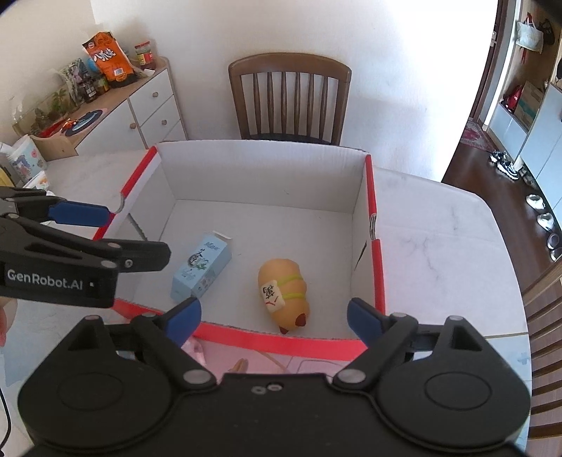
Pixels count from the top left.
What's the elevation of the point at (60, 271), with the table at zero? roughly 22.6 cm
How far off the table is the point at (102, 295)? roughly 20.8 cm
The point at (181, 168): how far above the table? roughly 6.9 cm
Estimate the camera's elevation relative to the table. roughly 28.8 cm
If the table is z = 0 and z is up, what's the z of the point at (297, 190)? roughly 3.9 cm
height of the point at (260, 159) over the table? roughly 8.7 cm
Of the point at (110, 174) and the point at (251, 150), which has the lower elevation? the point at (110, 174)
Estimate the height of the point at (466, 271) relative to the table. roughly 0.0 cm
